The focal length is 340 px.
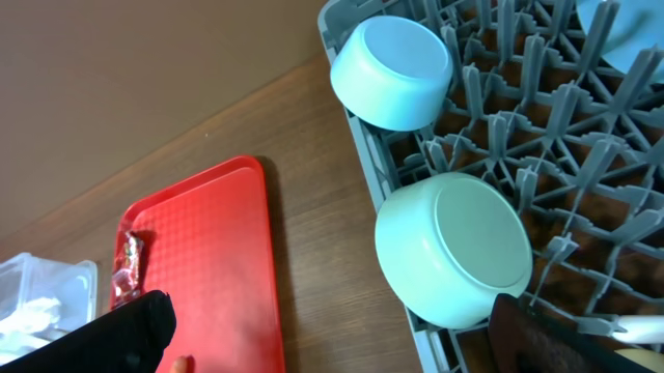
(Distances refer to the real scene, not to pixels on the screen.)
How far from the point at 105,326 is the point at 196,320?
42.2 centimetres

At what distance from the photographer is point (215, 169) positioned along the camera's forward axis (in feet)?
1.65

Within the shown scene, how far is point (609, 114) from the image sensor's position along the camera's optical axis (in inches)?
11.62

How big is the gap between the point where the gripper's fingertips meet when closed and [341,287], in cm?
28.9

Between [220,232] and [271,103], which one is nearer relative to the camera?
[220,232]

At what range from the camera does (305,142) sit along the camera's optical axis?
18.19 inches

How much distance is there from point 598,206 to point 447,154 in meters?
0.14

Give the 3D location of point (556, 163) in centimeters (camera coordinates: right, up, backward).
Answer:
(20.6, 2.0, -30.2)

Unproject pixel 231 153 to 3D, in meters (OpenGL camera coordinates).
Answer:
(-0.149, 0.049, -0.519)

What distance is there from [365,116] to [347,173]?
0.388 ft

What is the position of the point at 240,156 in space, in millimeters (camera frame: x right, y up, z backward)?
(-128, 42, -486)

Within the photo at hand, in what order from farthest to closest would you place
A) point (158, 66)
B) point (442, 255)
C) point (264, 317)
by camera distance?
point (158, 66) > point (264, 317) > point (442, 255)

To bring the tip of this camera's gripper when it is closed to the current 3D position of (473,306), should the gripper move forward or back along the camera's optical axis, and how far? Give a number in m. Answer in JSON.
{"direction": "forward", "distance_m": 0.120}

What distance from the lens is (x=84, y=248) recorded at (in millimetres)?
611

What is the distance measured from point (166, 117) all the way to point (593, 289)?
590 mm

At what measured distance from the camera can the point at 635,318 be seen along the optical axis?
22.4cm

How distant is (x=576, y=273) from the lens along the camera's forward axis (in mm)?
277

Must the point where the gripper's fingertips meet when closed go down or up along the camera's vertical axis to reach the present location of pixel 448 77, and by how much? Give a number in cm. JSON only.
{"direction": "up", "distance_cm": 13.4}

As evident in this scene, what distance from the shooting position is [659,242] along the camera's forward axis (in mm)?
261

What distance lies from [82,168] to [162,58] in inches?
12.13

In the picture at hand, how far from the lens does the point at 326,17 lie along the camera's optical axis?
1.239 feet

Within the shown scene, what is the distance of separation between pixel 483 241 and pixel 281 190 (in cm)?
28.4

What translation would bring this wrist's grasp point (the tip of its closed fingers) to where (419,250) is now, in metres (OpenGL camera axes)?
(0.059, -0.007, -0.125)

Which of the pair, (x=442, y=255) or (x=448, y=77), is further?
(x=448, y=77)

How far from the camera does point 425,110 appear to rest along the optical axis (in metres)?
0.31

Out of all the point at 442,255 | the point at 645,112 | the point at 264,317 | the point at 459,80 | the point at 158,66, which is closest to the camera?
the point at 442,255

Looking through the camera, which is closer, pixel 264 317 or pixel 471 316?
pixel 471 316
